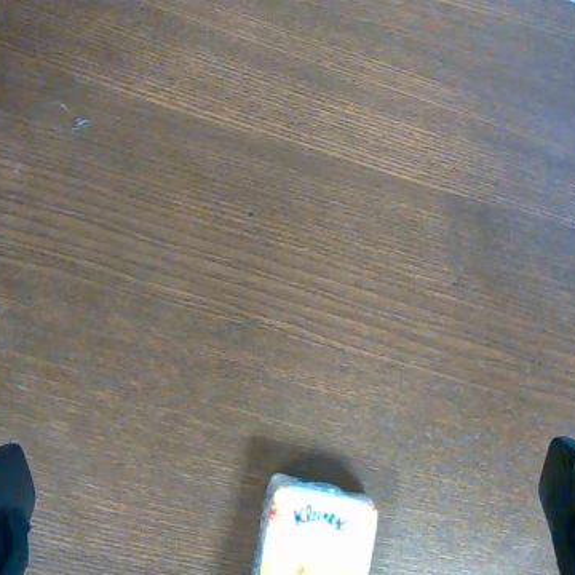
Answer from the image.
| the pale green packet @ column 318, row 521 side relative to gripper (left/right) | right |
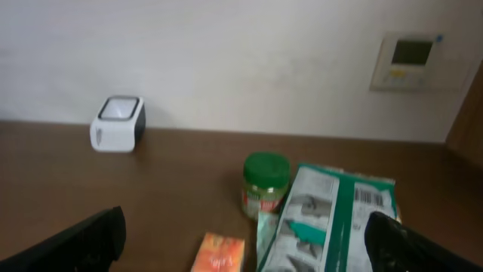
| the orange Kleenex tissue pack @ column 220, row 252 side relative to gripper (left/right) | left |
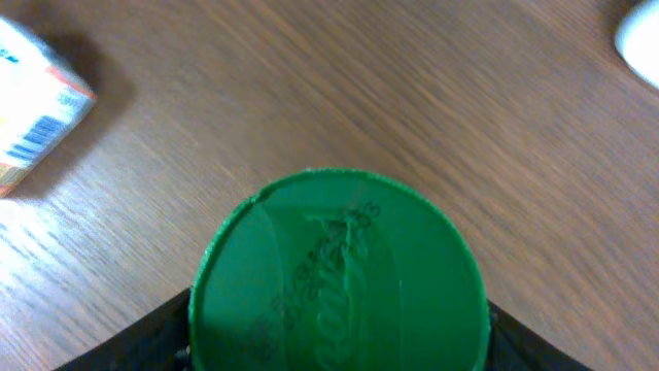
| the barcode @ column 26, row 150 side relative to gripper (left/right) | left |
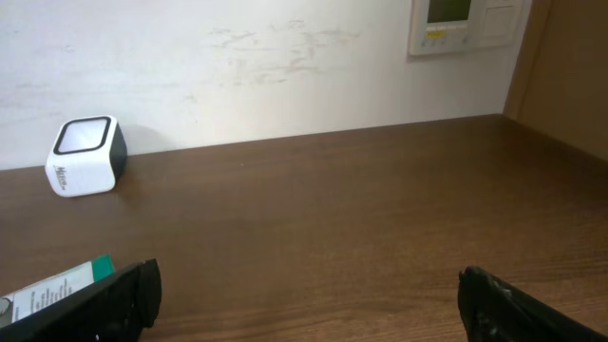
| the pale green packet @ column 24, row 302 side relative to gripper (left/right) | left |
